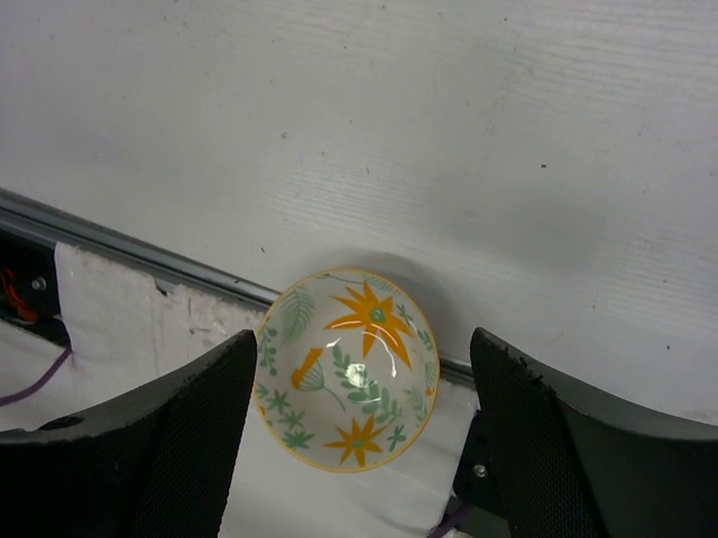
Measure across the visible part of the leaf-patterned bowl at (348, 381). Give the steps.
Physical span ≈ 12.1 cm
Opposite edges: (339, 471), (354, 270)
Apparent span = √((354 - 339)² + (471 - 270)²) = 202 px
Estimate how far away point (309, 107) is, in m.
0.286
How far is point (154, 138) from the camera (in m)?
0.342
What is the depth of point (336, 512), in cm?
37.5
